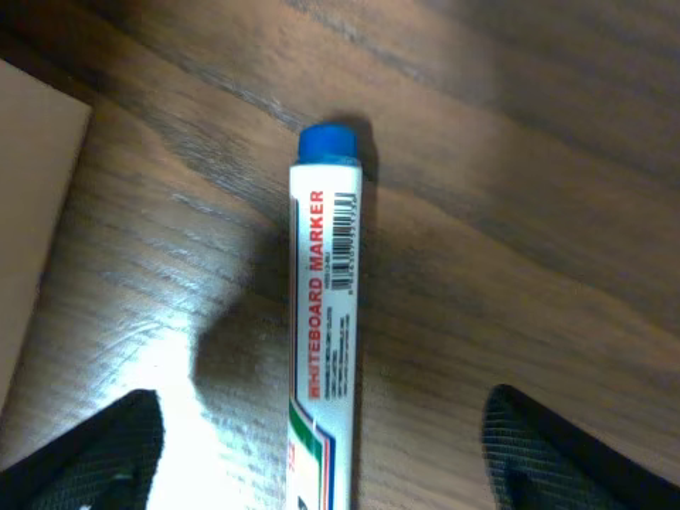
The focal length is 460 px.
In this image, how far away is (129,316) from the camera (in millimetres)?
113

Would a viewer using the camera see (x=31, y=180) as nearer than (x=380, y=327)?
Yes

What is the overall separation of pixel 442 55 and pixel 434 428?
0.095 metres

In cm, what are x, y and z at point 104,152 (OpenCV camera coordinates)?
(-5.8, -2.5, 11.0)

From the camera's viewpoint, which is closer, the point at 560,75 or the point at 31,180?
the point at 31,180

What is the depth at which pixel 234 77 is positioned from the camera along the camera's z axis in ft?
0.365

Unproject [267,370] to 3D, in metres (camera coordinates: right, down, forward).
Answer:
(-0.019, 0.030, 0.117)

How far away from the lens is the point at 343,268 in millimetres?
99

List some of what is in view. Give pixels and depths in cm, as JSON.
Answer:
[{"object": "whiteboard marker", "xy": [326, 326], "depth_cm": 10.0}]

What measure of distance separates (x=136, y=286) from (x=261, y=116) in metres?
0.053

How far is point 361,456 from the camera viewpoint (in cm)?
12.1

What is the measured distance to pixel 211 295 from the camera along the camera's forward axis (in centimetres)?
11.5

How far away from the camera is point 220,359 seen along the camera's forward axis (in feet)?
0.380

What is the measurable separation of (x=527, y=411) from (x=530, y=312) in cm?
4.7

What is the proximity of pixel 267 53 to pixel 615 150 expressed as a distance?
9.2 centimetres

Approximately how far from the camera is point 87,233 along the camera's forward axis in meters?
0.111

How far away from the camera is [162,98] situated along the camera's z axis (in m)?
0.110
